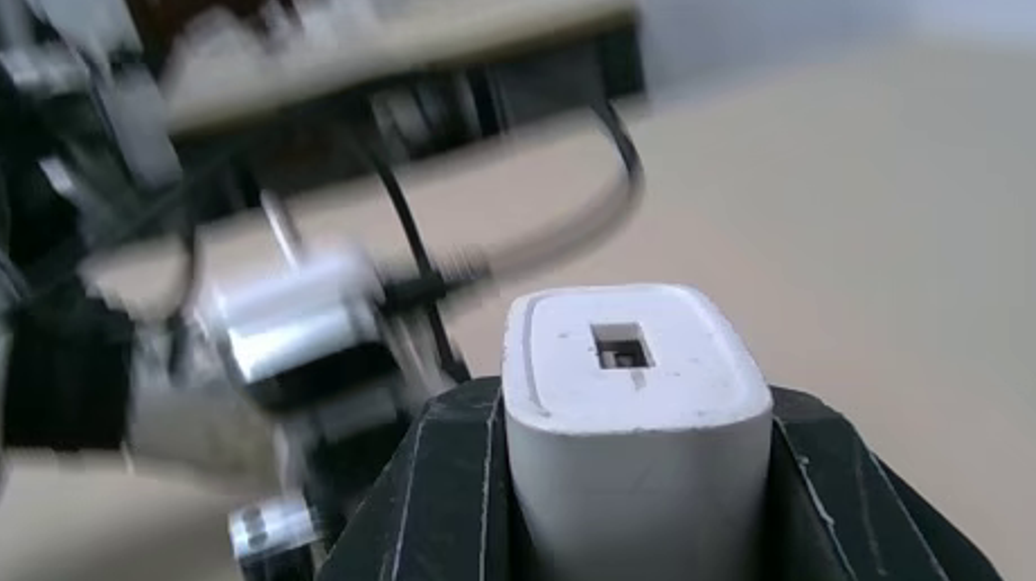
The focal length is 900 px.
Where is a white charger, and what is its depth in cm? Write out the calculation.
Position in the image: (638, 474)
Edges: (523, 553), (760, 553)
Size in pixels = 760 - 523 = 237 px
Actual size ≈ 1.9 cm
Distance = focal length × actual size / size in pixels = 900 × 1.9 / 237 = 7.2 cm
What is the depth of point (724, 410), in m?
0.069
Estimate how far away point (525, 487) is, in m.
0.070
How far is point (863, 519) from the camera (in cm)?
6.5
